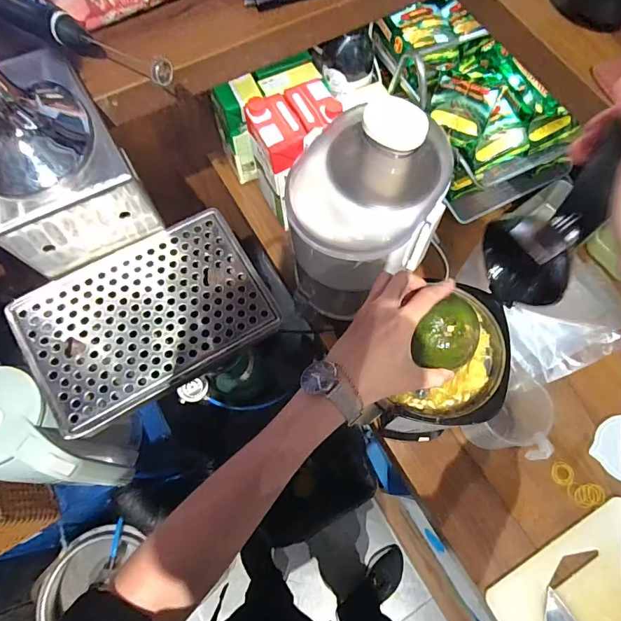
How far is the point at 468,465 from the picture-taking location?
0.584m

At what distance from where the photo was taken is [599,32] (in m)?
0.439

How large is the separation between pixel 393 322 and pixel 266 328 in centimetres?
15.5

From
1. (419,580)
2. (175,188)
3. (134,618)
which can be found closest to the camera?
(134,618)

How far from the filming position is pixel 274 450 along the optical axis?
0.314 metres

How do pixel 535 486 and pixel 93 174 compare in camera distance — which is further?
pixel 535 486

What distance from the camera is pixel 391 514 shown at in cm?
121.0

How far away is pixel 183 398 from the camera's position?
0.813 metres

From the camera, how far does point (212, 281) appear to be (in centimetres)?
45.2

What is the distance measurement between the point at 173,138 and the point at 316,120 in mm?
309

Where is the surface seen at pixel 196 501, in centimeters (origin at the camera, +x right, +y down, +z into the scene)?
(-8.6, 14.8, 30.9)

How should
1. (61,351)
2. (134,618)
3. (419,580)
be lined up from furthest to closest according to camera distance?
(419,580)
(61,351)
(134,618)

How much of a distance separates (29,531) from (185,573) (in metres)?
0.581

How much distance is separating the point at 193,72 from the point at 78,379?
1.098ft

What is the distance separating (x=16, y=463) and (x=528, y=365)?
73.7 cm

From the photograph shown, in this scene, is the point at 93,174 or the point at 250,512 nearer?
the point at 250,512

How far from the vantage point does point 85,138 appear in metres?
0.382

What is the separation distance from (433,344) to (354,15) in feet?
1.292

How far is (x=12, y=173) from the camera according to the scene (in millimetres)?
364

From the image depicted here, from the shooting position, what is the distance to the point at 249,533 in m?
0.316

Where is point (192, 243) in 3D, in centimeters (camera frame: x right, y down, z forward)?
(-12.6, -7.1, 45.9)

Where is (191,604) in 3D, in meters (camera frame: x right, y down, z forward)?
(-0.087, 0.219, 0.294)

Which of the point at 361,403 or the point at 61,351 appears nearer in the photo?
the point at 361,403
